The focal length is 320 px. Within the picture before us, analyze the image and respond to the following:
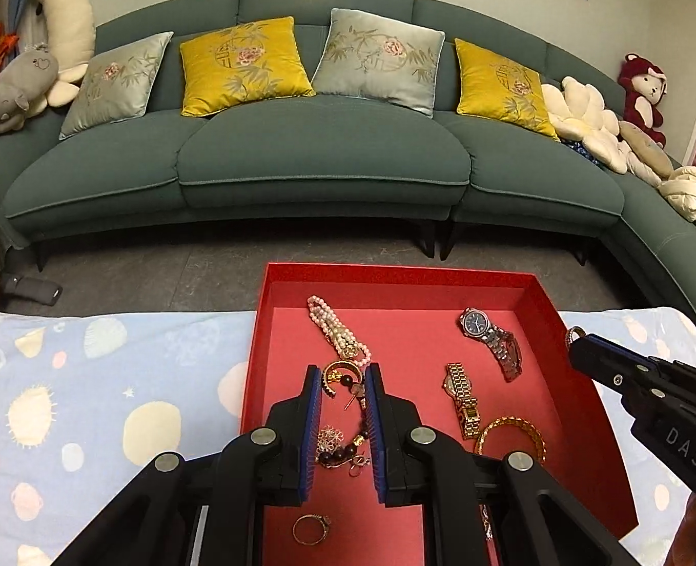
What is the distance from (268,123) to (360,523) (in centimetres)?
80.1

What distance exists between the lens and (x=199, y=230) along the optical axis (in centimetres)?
100.1

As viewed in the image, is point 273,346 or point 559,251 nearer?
point 273,346

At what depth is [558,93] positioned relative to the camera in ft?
3.27

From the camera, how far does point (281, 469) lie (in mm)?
67

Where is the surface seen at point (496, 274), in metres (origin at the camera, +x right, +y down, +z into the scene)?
(0.131, -0.009, 0.259)

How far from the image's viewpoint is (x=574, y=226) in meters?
0.84

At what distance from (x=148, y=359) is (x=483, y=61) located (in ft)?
4.38

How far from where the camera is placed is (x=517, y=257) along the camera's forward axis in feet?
3.42

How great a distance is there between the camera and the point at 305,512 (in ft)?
0.50

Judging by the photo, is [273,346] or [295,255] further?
[295,255]

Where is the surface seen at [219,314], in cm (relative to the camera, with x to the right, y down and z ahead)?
(-11.3, 2.7, 26.2)

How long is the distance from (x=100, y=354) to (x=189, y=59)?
106.8 centimetres

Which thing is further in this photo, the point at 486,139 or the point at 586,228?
the point at 586,228

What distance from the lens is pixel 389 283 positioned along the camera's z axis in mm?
259

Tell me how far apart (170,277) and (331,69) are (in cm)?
84.3

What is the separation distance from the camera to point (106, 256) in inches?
34.39
